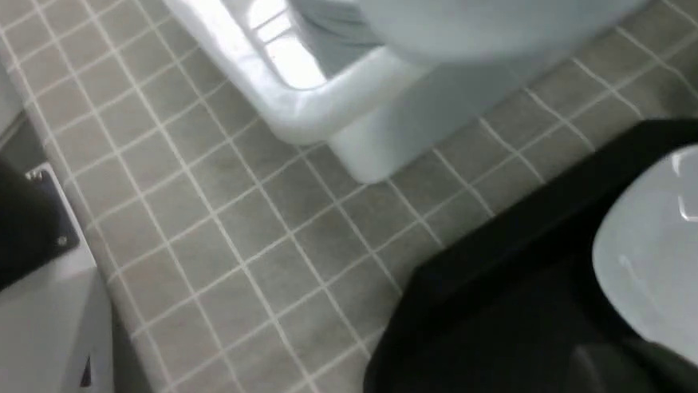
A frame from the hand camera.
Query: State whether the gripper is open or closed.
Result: Can't tell from this view
Query: The tray near (467, 356) is how far from pixel (398, 152)?
Result: Best guess: 139mm.
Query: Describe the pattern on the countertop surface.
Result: It has a grid of grey squares separated by pale lines.
Query: From this vantage point, how far off is pixel (518, 148)?
Result: 485mm.
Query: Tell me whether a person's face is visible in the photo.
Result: No, there isn't one.
Query: Depth to pixel (191, 68), please.
Result: About 588mm from the camera.
Query: Out of pixel (171, 276) and the tray near (467, 356), which is closer in?
Result: It's the tray near (467, 356).
